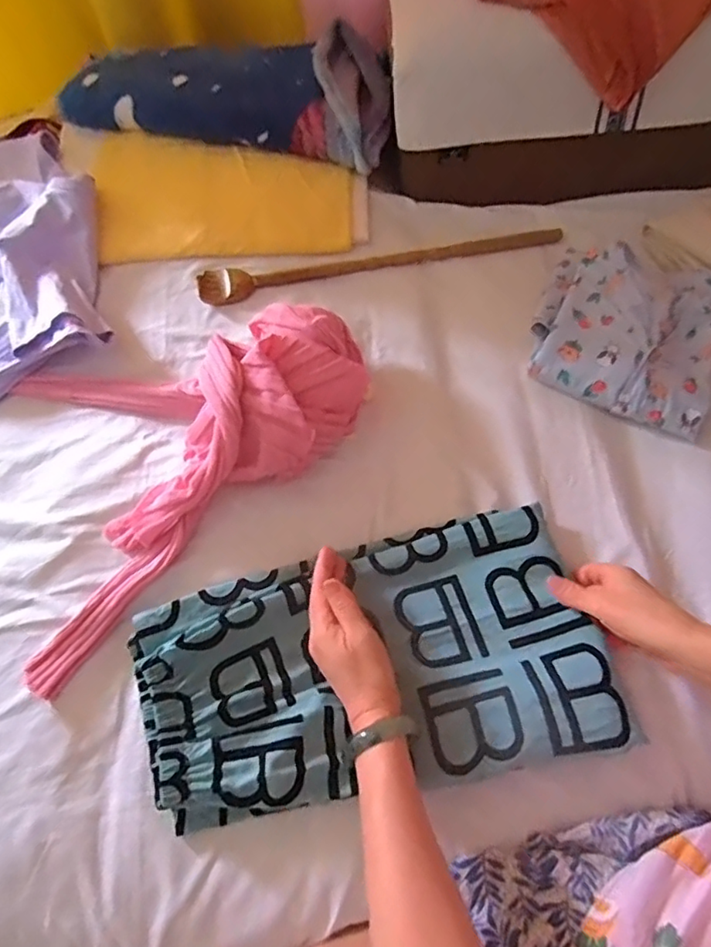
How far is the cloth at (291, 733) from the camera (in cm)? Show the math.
Opposite edges: (143, 733), (604, 632)
Real size: about 41.9 cm
Size in the image = sqrt((604 - 143)^2 + (733 - 632)^2) = 472 px
Focal length: about 560 px
Distance from the camera = focal length * real size / size in the image = 560 * 41.9 / 472 = 49.7 cm
